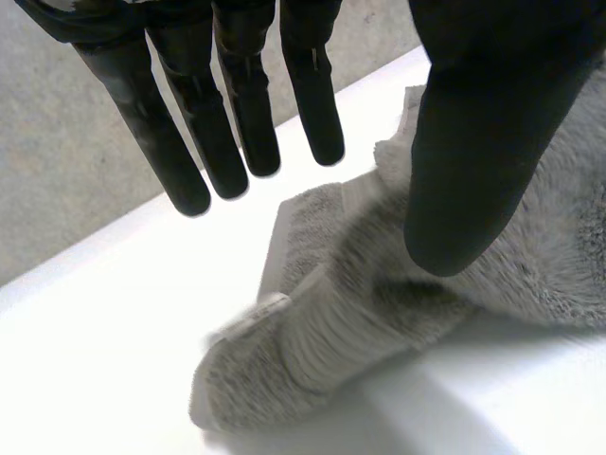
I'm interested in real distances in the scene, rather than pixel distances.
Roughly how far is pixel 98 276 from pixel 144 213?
0.565ft

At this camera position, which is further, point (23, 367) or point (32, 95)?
point (32, 95)

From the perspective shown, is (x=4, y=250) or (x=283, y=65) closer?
(x=4, y=250)

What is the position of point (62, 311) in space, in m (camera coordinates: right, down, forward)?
(-0.292, 0.098, 0.445)

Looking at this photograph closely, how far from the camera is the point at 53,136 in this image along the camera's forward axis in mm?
608

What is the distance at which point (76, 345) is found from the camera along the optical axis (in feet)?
1.203

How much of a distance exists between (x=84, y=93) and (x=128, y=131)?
86mm

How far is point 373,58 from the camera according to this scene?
0.848m

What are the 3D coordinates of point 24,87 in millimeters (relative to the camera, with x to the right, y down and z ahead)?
(-436, -223, 575)

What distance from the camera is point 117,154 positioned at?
65.8 cm

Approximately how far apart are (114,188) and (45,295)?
22.9 centimetres

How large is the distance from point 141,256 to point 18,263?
30.8 centimetres

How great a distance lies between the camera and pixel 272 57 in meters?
0.741

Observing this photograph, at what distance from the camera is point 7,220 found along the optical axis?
608 mm

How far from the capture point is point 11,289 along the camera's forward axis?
1.936ft

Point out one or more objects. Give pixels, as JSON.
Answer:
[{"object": "towel", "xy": [379, 303]}]

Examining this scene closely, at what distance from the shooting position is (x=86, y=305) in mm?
433
